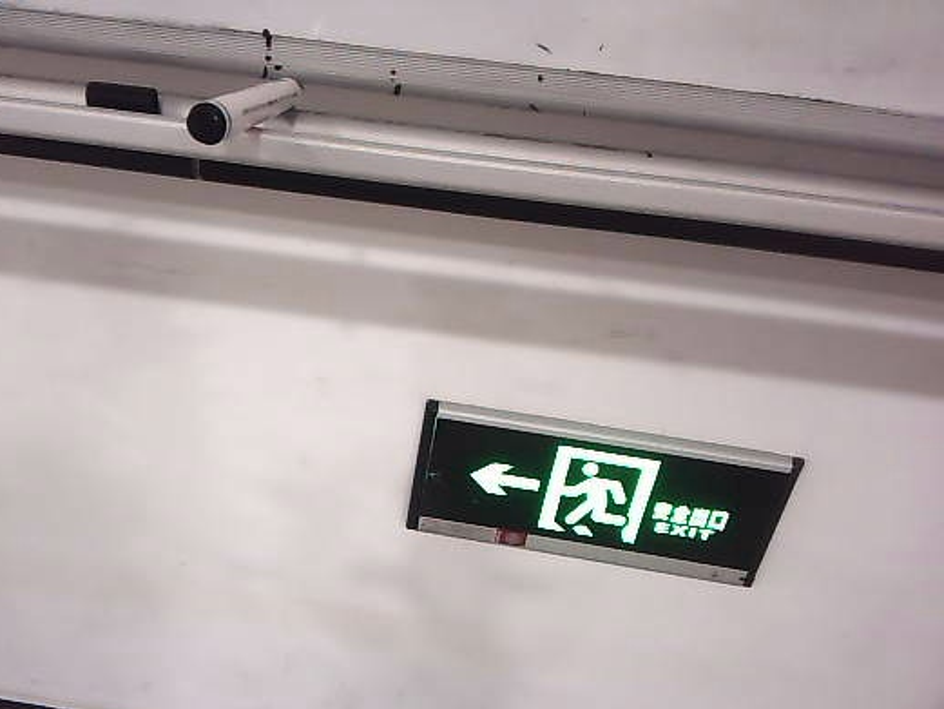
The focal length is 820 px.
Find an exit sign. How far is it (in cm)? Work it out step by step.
Position in the image: (676, 506)
Edge pixels: (417, 462), (776, 522)
Size in the image = sqrt((776 - 417)^2 + (522 - 462)^2) = 364 px
Real size: about 36.8 cm
Depth = focal length * real size / size in the image = 820 * 36.8 / 364 = 82.9 cm
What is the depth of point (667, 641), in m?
0.94
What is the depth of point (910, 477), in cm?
79.3
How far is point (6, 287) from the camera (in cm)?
81.9
